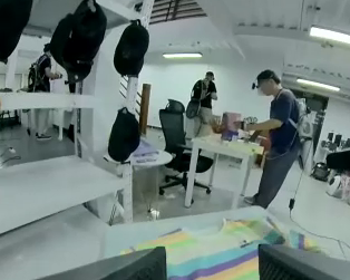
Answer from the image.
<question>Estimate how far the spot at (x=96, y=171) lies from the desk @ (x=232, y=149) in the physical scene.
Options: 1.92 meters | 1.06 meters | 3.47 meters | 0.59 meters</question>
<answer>1.06 meters</answer>
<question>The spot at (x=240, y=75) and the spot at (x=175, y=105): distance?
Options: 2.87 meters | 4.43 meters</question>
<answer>2.87 meters</answer>
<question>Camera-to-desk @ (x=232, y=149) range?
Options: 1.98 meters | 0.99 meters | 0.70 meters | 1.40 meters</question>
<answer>1.40 meters</answer>
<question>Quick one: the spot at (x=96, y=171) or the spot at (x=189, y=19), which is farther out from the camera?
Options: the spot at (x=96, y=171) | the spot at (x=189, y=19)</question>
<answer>the spot at (x=189, y=19)</answer>
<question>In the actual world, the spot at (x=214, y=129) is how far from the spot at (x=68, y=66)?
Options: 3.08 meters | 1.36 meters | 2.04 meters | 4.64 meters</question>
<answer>1.36 meters</answer>
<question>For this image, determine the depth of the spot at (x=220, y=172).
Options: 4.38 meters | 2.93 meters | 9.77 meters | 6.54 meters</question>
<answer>2.93 meters</answer>
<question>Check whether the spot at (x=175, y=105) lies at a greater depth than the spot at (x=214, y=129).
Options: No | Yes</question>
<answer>Yes</answer>
